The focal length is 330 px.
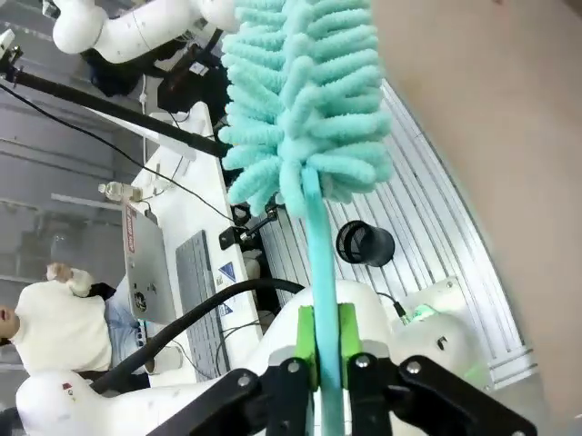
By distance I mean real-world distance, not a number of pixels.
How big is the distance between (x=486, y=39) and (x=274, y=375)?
57.1 cm

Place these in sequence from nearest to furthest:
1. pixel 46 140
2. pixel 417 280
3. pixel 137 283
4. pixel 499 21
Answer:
pixel 499 21
pixel 417 280
pixel 137 283
pixel 46 140

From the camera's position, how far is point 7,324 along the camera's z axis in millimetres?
948

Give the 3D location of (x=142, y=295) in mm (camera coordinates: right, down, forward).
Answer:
(-358, 172, 769)

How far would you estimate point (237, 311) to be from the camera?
2.304ft

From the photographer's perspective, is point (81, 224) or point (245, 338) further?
point (81, 224)

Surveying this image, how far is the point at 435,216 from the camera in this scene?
1.903 ft

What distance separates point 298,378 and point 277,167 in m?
0.079

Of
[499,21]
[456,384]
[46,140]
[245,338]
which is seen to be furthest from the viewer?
[46,140]

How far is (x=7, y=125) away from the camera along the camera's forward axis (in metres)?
2.011

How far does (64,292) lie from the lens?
4.007 ft

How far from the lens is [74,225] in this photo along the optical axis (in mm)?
2342

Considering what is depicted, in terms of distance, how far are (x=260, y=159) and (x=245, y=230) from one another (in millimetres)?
660

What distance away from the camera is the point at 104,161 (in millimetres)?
2738

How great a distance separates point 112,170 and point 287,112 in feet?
10.282

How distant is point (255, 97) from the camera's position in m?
0.130

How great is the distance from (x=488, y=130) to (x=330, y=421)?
461mm

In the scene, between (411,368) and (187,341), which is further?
(187,341)

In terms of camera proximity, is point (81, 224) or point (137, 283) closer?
point (137, 283)

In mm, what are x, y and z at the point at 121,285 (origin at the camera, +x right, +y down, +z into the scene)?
(-671, 241, 1236)

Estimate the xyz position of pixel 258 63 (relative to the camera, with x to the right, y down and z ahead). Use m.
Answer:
(-0.011, -0.070, 0.130)

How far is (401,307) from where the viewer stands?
0.548 metres

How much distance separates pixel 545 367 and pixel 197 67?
6.597ft
